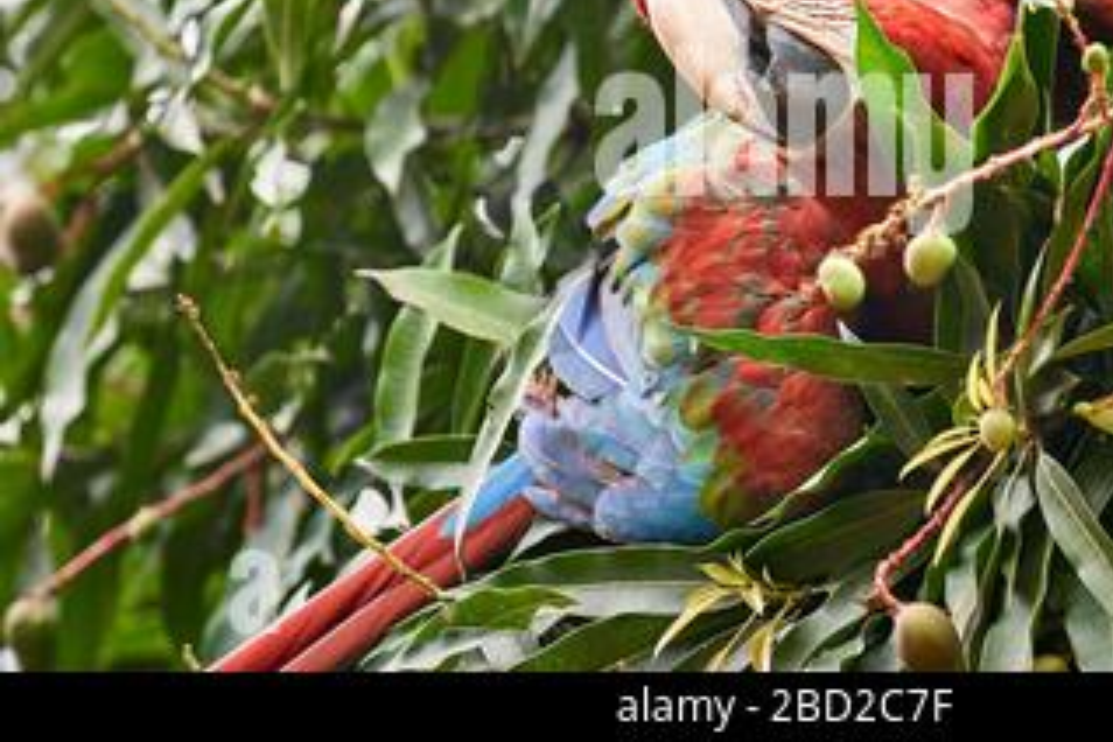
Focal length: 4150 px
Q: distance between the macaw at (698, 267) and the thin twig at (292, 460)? 21 cm
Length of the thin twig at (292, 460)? 18 cm
